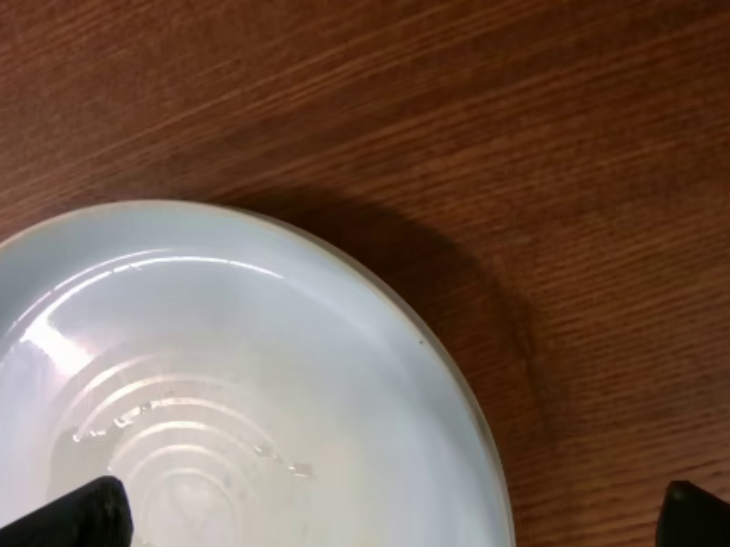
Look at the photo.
Operator: Gripper aimed at the top plate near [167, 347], within 4 centimetres? (yes/no)
Robot: no
Operator: how far ahead along the gripper direction is the top plate
Use cm. No need to be exact.
Robot: 7 centimetres
